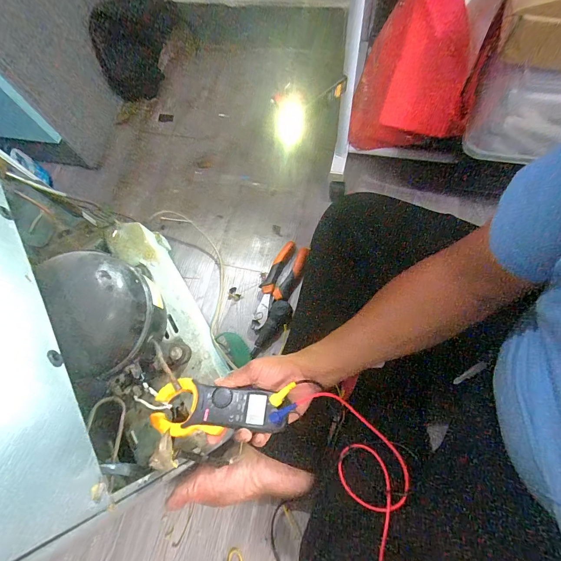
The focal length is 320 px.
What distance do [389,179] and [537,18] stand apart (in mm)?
317

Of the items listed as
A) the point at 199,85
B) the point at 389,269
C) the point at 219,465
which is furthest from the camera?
the point at 199,85

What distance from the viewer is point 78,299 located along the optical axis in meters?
0.383

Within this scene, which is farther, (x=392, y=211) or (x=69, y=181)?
(x=69, y=181)

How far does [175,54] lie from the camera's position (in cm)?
66.8

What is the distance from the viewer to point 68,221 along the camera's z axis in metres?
0.530

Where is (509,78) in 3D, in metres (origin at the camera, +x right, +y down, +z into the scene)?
(0.288, -0.254, 0.403)

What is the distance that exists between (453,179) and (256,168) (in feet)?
1.275

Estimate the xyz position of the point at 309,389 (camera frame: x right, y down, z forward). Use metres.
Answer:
(0.037, 0.141, 0.414)

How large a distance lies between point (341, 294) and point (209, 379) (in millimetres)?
258

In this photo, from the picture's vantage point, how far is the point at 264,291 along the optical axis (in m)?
0.602

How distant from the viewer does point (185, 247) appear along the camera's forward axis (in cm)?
66.6

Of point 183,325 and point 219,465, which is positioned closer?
point 219,465

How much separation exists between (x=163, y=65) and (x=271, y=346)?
0.644 metres

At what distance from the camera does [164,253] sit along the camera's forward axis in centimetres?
62.2

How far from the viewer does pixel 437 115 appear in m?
0.530

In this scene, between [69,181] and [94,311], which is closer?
[94,311]

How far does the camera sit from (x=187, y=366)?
0.514 m

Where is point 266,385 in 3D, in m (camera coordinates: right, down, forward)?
(-0.018, 0.135, 0.411)

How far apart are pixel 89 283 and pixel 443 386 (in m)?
0.467

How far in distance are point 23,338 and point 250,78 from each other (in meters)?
0.677

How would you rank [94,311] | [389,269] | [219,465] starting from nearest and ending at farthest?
1. [94,311]
2. [219,465]
3. [389,269]

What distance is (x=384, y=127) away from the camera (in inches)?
22.15
